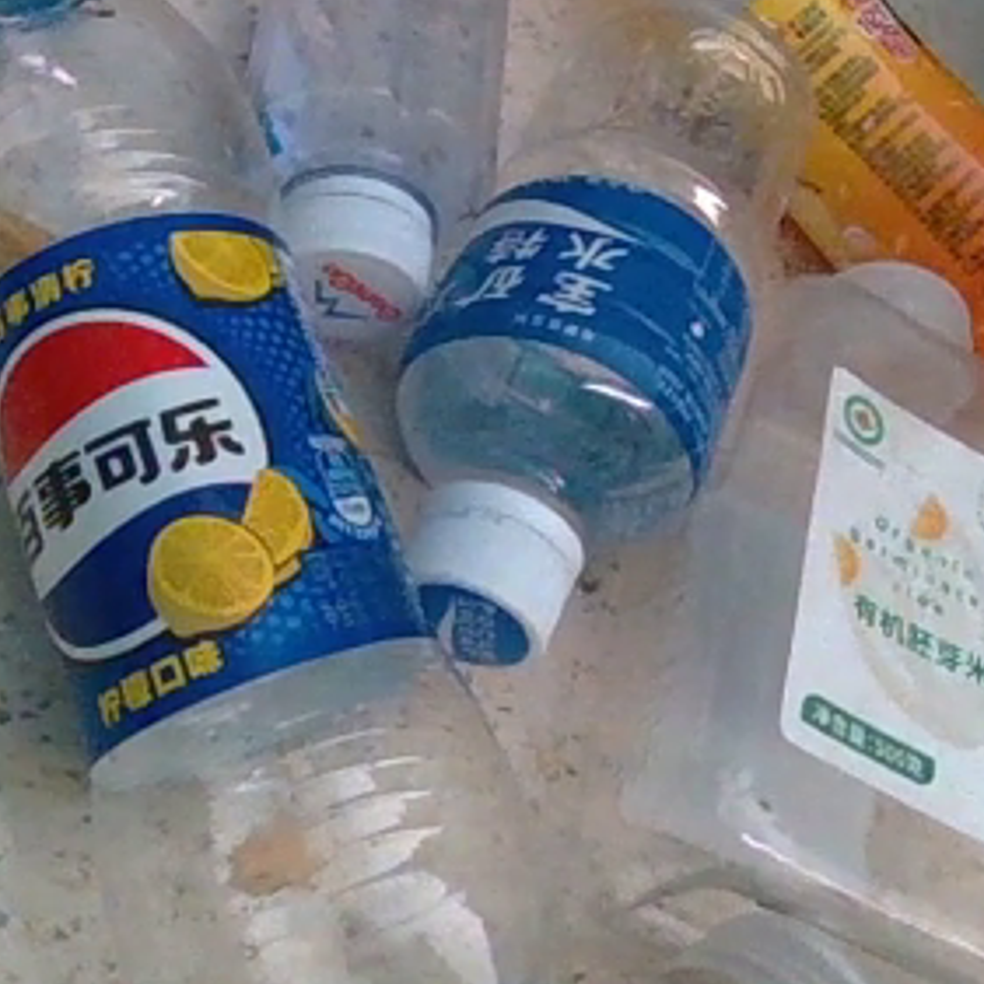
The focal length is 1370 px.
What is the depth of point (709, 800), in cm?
22.8
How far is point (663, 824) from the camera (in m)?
0.233
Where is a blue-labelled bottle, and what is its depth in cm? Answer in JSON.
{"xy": [320, 859], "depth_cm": 19.1}
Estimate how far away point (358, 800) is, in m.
0.193
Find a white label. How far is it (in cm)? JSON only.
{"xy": [919, 684], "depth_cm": 25.2}
